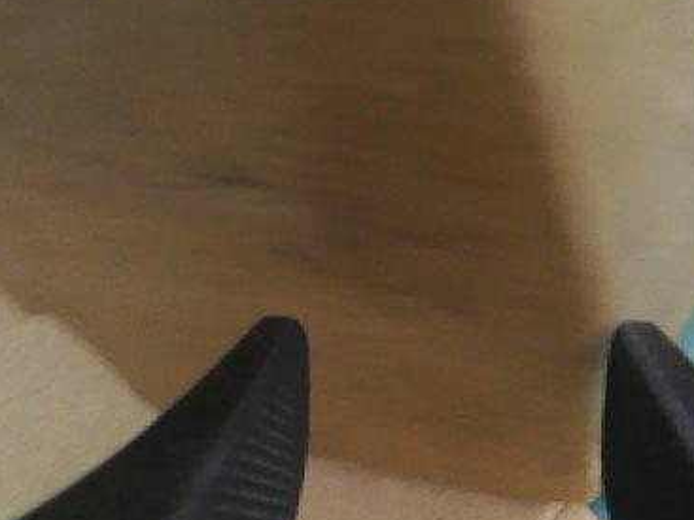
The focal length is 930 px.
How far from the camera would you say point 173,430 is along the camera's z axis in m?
0.09

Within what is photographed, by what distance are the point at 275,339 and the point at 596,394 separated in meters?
0.06

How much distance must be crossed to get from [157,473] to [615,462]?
0.185 ft

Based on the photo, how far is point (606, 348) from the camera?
0.13 meters

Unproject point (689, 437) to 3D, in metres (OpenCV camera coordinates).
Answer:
(0.033, 0.017, 0.090)

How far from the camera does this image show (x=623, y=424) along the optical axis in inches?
4.32

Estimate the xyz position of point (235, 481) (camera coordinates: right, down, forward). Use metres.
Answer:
(-0.010, 0.020, 0.092)

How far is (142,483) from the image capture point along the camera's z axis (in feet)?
0.28

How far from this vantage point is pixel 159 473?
0.09 m

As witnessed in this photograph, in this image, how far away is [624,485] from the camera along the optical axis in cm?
11.1

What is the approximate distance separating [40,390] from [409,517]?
0.11 m

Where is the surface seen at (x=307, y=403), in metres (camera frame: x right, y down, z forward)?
(-0.005, 0.018, 0.124)

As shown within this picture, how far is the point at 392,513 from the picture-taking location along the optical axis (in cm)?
23.3

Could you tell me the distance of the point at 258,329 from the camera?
0.381 ft

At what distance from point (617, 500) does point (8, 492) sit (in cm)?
19.3

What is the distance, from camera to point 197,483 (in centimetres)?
8.4

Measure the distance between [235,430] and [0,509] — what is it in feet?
0.63
